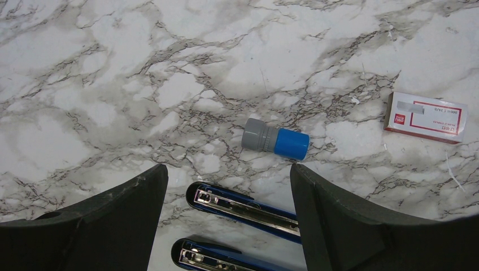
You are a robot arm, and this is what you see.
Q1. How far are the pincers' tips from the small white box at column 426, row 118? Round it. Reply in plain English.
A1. 21cm away.

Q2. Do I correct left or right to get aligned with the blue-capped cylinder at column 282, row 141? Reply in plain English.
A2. The blue-capped cylinder at column 282, row 141? right.

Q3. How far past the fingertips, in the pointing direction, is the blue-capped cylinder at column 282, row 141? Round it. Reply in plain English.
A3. Roughly 7cm ahead of the tips.

